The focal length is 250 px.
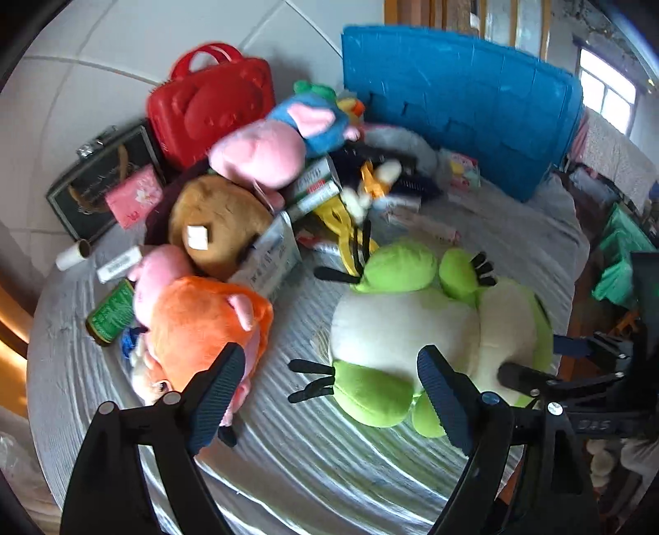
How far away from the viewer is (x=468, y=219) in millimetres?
354

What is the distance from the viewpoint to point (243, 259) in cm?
23.7

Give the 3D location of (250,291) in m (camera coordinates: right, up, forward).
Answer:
(-0.066, -0.011, 0.205)

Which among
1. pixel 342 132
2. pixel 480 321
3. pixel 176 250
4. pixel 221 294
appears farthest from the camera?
pixel 342 132

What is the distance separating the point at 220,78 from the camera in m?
0.358

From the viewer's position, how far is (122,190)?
0.334 metres

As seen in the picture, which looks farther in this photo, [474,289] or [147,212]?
[147,212]

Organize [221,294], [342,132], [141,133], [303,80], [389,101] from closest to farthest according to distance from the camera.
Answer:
[221,294], [342,132], [141,133], [389,101], [303,80]

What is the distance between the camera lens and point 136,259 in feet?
0.716

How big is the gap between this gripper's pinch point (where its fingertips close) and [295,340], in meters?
0.130

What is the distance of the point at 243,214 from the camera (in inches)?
8.71

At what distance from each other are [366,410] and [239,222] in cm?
18.8

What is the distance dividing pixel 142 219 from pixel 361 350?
47.5 cm

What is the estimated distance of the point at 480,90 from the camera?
284 mm

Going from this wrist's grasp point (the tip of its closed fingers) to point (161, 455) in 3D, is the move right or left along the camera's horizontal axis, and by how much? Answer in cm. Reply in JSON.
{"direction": "left", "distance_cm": 4.4}

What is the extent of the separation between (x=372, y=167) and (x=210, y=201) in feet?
0.694

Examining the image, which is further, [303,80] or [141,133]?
[303,80]

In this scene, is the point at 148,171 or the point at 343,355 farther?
the point at 148,171

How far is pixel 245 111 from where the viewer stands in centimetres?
44.0

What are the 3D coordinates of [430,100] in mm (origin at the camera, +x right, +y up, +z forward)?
(203, 353, 381)

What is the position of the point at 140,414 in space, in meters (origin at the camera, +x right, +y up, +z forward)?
(-0.063, -0.045, 0.058)

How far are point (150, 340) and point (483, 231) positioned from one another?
1.480 feet

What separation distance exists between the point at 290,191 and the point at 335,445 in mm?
281

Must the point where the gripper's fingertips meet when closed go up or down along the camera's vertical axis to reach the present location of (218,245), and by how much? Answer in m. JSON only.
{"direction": "up", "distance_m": 0.064}

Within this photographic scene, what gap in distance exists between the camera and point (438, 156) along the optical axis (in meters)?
0.357

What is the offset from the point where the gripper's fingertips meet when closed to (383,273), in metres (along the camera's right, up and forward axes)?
(0.041, 0.039, 0.053)

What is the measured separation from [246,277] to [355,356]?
0.118 meters
